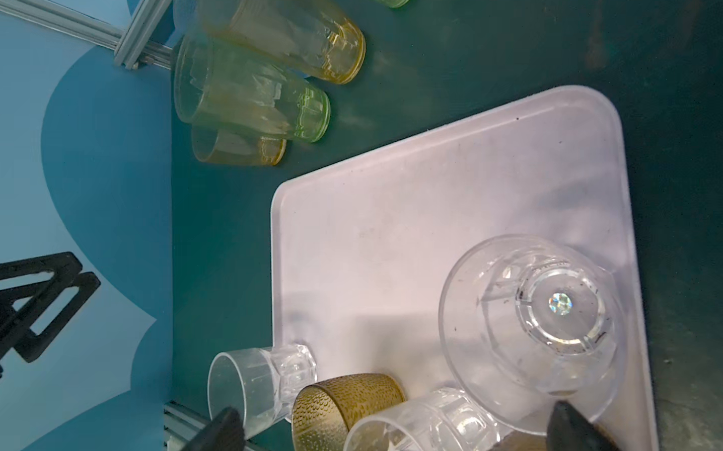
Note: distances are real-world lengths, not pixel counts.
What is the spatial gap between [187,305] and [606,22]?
72.8 cm

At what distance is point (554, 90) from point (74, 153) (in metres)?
0.828

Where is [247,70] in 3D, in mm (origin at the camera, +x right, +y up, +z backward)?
(-101, 130, -317)

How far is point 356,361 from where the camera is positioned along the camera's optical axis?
0.346 m

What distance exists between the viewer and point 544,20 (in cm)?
23.4

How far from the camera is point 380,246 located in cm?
33.0

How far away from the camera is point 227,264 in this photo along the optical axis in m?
0.564

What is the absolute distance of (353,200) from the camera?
360 mm

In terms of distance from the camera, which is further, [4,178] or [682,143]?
[4,178]

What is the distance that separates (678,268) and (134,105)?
92.6cm

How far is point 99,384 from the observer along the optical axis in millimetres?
671

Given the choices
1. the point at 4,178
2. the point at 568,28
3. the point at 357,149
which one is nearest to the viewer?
the point at 568,28

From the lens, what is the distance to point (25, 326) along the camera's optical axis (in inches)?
10.56

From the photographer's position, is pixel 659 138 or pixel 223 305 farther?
pixel 223 305

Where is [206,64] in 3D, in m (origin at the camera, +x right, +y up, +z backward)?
(-0.141, 0.139, -0.327)

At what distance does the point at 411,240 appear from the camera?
0.304 meters

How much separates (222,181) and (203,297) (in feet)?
0.657

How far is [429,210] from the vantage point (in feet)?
0.957

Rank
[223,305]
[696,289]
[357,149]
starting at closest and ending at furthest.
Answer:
[696,289], [357,149], [223,305]

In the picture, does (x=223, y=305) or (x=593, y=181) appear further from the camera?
(x=223, y=305)

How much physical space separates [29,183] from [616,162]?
86.7 cm

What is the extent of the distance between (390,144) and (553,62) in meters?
0.150

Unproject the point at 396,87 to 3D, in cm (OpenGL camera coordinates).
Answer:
(3.6, 12.5, -32.9)
